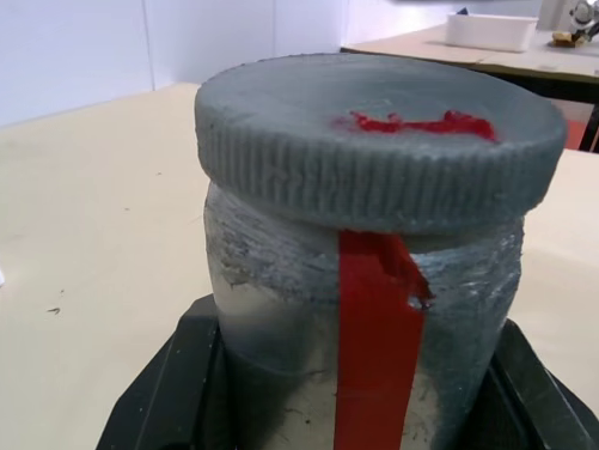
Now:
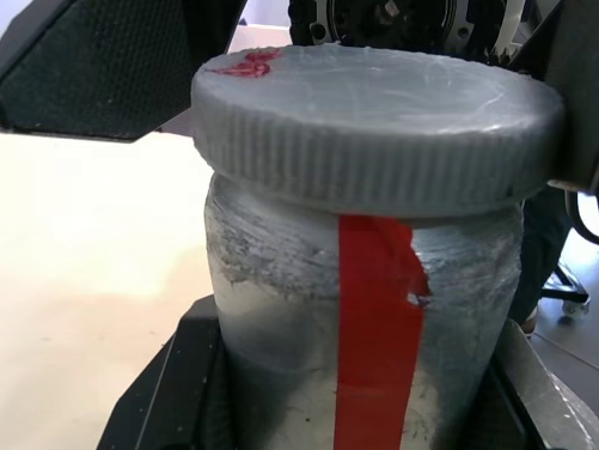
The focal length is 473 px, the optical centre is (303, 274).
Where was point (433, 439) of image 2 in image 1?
on the gripper
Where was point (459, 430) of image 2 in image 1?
on the gripper
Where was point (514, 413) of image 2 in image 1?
on the gripper
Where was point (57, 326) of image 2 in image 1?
hidden
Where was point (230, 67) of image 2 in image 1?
moved
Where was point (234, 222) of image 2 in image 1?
moved
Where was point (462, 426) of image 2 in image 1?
on the gripper
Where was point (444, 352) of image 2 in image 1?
on the gripper
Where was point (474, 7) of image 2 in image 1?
out of view
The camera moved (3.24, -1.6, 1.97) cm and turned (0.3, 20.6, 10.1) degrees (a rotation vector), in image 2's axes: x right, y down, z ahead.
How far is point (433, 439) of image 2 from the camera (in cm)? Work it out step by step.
Same point in image 1: it moves with the camera, so can't triangulate
Depth by eye ≈ 6.9 cm
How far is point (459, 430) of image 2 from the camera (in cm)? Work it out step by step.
Same point in image 1: it moves with the camera, so can't triangulate
Depth by eye ≈ 7.2 cm
